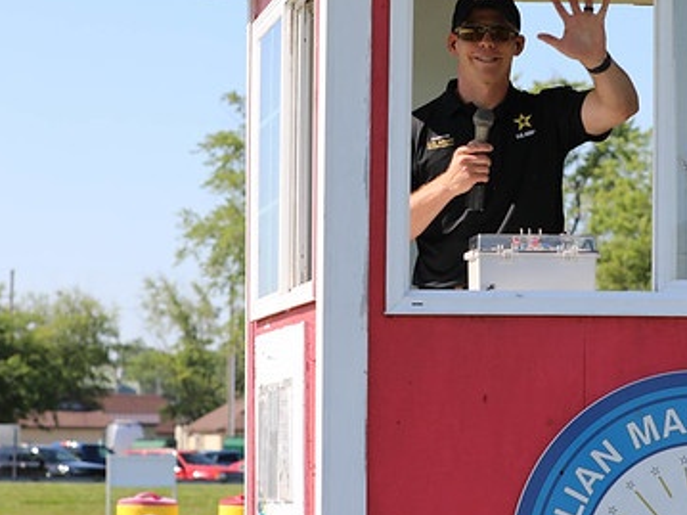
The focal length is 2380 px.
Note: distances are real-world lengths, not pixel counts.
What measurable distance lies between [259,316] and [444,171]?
5.21 feet

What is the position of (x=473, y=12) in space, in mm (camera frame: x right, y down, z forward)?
(453, -854, 8281)

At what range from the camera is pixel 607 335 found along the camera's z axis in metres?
7.29

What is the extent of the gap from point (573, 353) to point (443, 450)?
50 cm

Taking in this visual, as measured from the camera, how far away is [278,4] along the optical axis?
28.7 ft

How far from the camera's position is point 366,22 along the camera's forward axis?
727cm

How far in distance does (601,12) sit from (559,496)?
168 cm

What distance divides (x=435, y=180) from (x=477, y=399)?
0.82 meters

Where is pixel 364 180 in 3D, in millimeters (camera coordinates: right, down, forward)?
(64, -233, 7250)

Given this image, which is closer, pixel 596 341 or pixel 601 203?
pixel 596 341

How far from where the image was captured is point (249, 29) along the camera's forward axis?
9.72 m

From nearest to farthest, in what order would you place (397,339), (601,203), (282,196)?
(397,339), (282,196), (601,203)

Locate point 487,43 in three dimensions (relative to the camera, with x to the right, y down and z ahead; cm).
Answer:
(50, -75, 827)

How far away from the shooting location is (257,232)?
9.57m

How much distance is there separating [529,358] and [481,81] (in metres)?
1.34

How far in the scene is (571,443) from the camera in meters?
7.28

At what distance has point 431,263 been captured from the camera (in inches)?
309

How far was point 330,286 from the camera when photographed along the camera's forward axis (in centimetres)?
723

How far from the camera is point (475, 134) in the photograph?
8087 mm

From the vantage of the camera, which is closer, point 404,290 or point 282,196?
point 404,290

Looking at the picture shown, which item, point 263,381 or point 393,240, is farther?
point 263,381

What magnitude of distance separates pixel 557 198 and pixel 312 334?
3.76 feet

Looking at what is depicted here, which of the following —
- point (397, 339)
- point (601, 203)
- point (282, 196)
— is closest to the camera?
point (397, 339)
